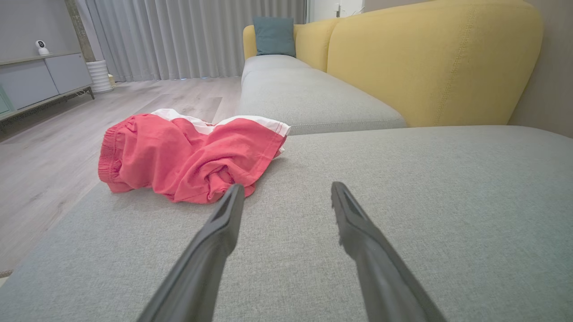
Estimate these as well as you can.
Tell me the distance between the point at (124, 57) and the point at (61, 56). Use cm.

About 139.0 cm.

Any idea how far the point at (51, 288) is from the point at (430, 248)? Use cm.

About 38.5 cm.

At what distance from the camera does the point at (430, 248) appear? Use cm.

About 22.2 cm.

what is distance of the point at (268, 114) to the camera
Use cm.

About 68.6 cm.

